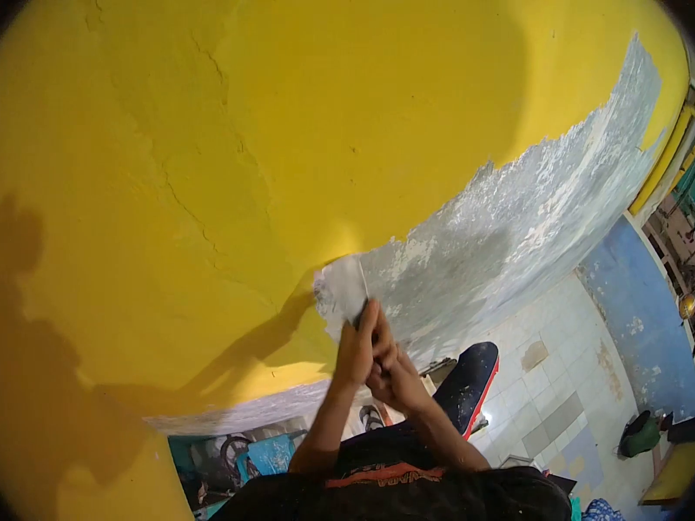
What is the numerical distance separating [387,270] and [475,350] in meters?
0.510

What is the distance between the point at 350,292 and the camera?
1.065 feet

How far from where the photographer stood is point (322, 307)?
421 millimetres

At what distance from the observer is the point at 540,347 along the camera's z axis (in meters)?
2.215

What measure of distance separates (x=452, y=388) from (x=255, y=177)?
0.701 m

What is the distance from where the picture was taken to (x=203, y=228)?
0.202m

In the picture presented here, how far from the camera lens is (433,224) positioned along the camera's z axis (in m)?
0.344

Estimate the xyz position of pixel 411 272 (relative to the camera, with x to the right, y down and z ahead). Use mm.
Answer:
(108, 19, 441)

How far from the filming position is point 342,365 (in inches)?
12.86

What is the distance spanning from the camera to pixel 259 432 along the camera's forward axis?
2.264 m

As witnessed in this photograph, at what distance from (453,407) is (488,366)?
0.541 ft

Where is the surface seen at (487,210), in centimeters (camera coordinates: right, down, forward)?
(21.7, -7.9, 37.1)

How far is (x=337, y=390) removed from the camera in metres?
0.324

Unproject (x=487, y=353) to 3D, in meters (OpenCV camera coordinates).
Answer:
(0.408, 0.267, 0.668)

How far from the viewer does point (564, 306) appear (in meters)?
2.309
